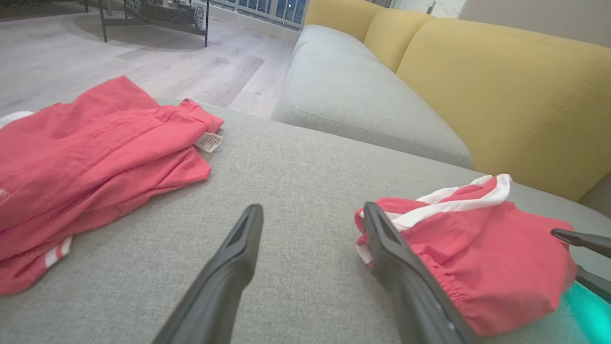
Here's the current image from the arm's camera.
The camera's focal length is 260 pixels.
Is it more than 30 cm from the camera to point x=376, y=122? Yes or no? Yes
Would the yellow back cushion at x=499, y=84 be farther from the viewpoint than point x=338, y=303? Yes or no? Yes
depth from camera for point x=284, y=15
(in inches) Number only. 138.5
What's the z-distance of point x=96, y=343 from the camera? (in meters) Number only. 0.135
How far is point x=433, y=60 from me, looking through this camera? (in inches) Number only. 45.3
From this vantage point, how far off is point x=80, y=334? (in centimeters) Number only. 13.6
